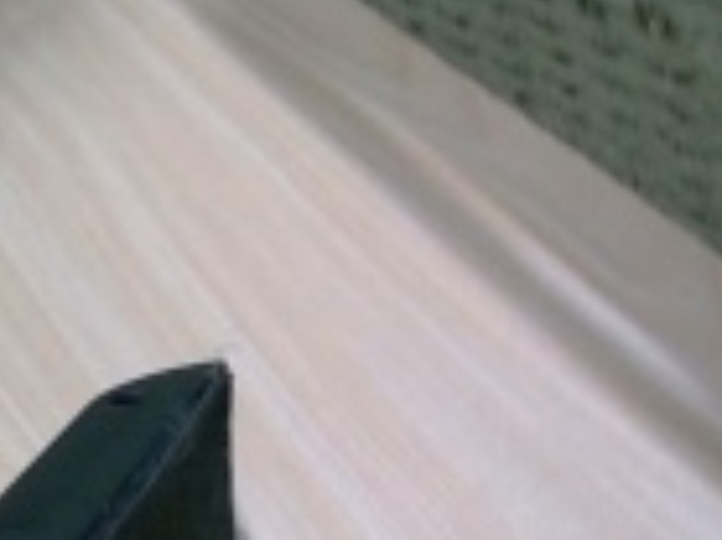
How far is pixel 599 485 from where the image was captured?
0.25 metres

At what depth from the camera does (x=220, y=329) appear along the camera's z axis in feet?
1.06

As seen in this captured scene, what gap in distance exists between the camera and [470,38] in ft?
1.05

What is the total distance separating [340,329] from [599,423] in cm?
8.0

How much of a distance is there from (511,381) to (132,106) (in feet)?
0.61

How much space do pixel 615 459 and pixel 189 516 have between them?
0.18 meters

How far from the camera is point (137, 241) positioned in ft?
1.18

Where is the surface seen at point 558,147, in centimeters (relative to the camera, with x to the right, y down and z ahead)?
(5.6, -3.4, 31.4)

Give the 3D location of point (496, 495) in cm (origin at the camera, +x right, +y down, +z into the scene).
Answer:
(3.2, 5.3, 26.0)

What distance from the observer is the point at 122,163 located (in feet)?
1.26

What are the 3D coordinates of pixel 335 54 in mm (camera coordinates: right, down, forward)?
(-7, -69, 374)

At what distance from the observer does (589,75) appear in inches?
10.60

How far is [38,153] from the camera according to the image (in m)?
0.40

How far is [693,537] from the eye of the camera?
23.6 centimetres

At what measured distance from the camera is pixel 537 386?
27.3 cm

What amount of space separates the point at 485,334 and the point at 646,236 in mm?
48

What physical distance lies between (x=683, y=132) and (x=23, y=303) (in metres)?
0.21
